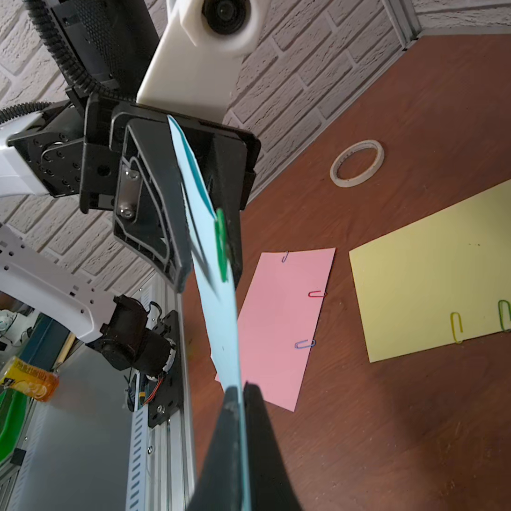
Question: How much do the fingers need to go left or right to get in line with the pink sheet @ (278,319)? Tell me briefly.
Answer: Estimate: 4.5 cm to the right.

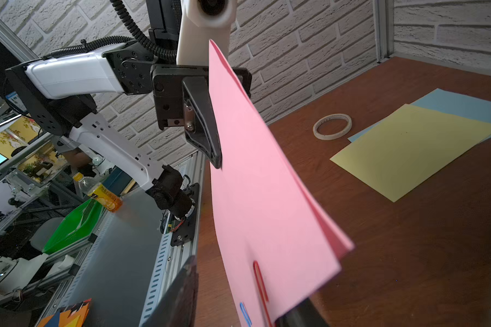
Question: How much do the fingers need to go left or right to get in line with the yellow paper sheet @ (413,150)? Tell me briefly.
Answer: Estimate: 32.7 cm to the right.

